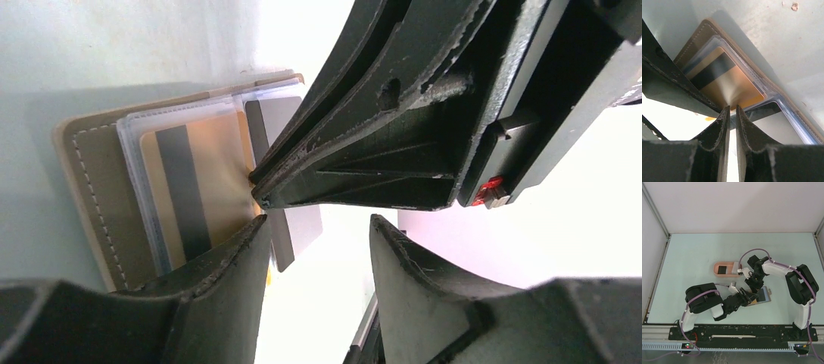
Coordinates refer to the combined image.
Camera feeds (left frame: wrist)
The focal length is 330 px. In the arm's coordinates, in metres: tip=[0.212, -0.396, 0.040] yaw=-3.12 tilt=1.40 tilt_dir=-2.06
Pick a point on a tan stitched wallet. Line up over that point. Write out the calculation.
Tan stitched wallet: pixel (79, 197)
Where the gripper would land: (252, 222)
Error right in the picture ~ -0.087 m
Error up in the picture ~ 0.004 m
Picture right, in the arm's axes = (cos(yaw), sin(yaw)) = (cos(-3.12), sin(-3.12)) = (-1.000, -0.022)
Picture up, in the arm's axes = (-sin(yaw), cos(yaw)) = (0.022, -1.000)
Move = error right * picture right + error up * picture up = -0.087 * (-1.000, -0.022) + 0.004 * (0.022, -1.000) = (0.087, -0.002) m
Goal = tip + move = (0.212, -0.396) + (0.087, -0.002) = (0.299, -0.398) m
Length of the move = sqrt(0.087**2 + (-0.002)**2) = 0.087 m
Lined up to begin with (within 0.02 m)? 0.087 >= 0.02, so no
